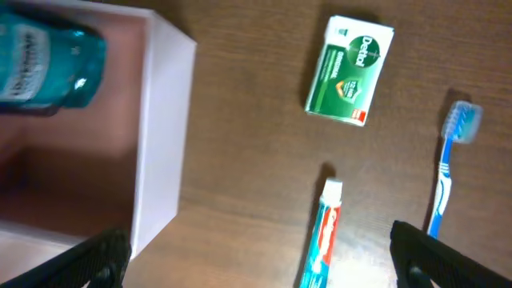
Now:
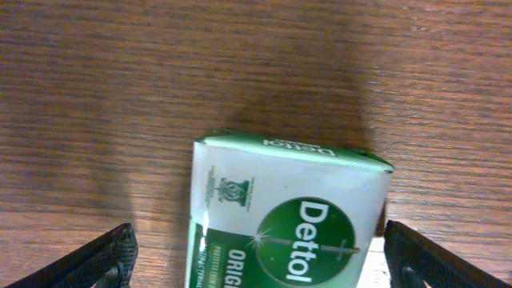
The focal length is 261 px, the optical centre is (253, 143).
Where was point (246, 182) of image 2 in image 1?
[347, 29]
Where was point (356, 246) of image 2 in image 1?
[380, 54]
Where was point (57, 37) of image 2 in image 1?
out of view
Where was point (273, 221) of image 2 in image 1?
[353, 42]
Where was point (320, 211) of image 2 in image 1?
[369, 40]
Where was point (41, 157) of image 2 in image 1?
[258, 31]
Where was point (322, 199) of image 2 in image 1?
[370, 36]
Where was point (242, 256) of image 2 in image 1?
[342, 54]
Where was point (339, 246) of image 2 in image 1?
[374, 53]
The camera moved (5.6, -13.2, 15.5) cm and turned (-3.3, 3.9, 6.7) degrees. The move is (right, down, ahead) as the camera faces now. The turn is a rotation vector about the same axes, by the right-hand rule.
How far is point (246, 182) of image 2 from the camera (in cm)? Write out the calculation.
Match in image 1: (347, 29)
Lens distortion: small
With the camera's turn undone = (347, 29) rotated by (3.3, -3.9, -6.7) degrees = (315, 4)
Disparity in y = 4 − 182 = -178 px
Pixels from centre = 4 − 143 = -139 px
Depth = (focal length × move down − pixels from centre × move ahead) / disparity = (261 × (-13.2) − (-139) × 15.5) / (-178) = (-3445.2 − (-2154.5)) / (-178) = -1290.7 / (-178) = 7.3 cm
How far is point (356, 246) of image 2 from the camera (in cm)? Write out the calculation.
Match in image 1: (380, 54)
Lens distortion: small
With the camera's turn undone = (380, 54) rotated by (3.3, -3.9, -6.7) degrees = (349, 27)
Disparity in y = 27 − 246 = -219 px
Pixels from centre = 27 − 143 = -116 px
Depth = (focal length × move down − pixels from centre × move ahead) / disparity = (261 × (-13.2) − (-116) × 15.5) / (-219) = (-3445.2 − (-1798)) / (-219) = -1647.2 / (-219) = 7.5 cm
